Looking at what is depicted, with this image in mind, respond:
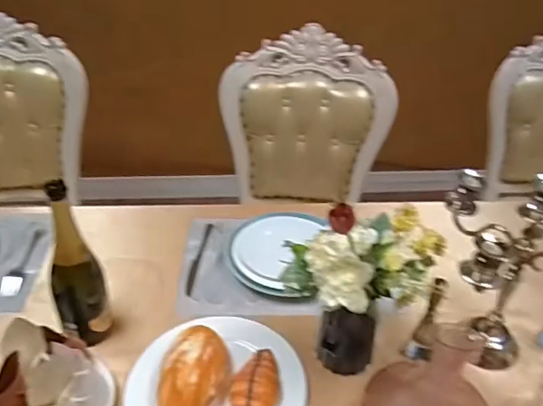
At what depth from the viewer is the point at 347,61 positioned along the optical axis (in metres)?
1.55

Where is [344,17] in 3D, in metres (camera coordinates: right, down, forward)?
(0.214, -0.543, 1.510)

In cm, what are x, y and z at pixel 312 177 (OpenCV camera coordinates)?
(13.3, -8.4, 170.1)

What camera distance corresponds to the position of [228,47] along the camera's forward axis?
1.53 m

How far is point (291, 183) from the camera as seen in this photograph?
1.73 metres

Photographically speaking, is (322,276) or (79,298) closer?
(322,276)

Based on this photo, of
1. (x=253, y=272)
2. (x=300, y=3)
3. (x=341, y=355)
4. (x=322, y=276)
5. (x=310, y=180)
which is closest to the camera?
(x=322, y=276)

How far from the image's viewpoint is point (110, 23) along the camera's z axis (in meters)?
1.42

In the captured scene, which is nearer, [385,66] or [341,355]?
[341,355]

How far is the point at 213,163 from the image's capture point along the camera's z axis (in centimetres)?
171.3

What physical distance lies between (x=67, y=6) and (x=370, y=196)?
104.5 cm

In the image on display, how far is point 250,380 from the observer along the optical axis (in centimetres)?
83.3

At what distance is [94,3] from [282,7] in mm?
512

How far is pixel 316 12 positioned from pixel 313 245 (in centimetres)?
92.2

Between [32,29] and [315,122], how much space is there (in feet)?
2.90

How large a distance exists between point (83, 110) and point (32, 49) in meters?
0.23

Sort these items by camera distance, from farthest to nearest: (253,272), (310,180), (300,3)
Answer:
(310,180) → (300,3) → (253,272)

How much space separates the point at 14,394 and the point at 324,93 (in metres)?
1.14

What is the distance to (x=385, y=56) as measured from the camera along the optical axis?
5.230 ft

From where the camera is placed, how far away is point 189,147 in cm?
168.3

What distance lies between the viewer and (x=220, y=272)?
3.591 feet

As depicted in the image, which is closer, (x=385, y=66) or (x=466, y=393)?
(x=466, y=393)

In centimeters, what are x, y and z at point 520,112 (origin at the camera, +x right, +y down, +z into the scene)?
(87.0, -31.6, 178.9)
